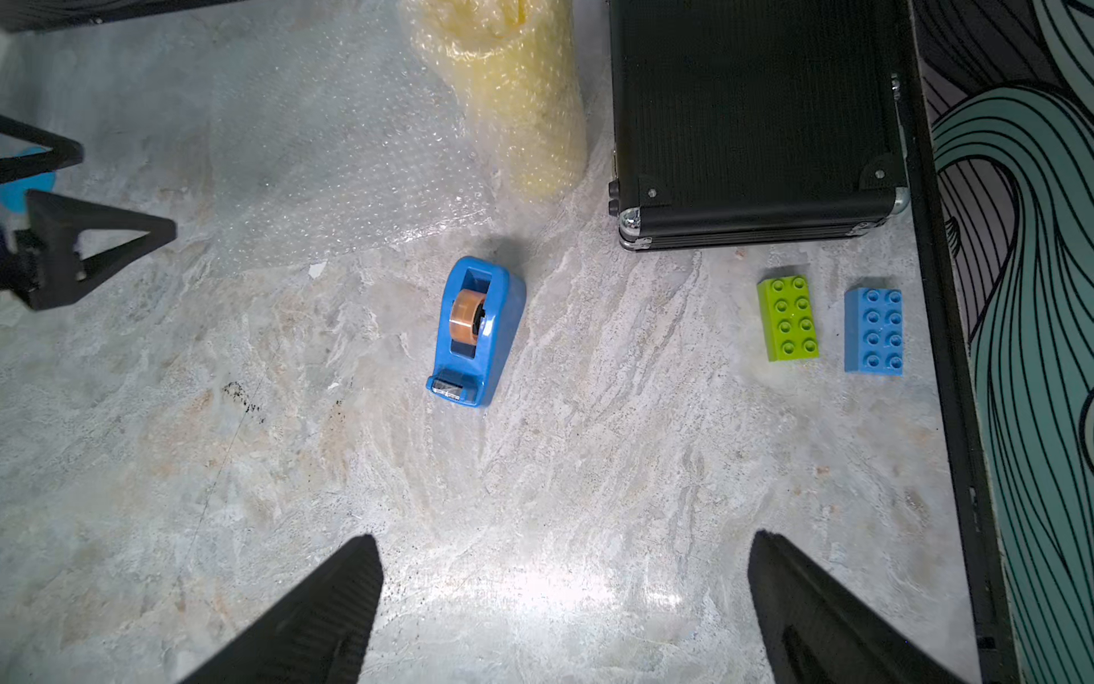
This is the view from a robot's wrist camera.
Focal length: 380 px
Q1. Can u tell how long the blue brick at <873, 330> is
A1. 65 millimetres

Q2. Give the 3D distance separating the blue tape dispenser at <476, 330> and the green brick at <786, 318>.
A2. 256 millimetres

Q3. please estimate depth for the green brick at <786, 318>
A3. 318 millimetres

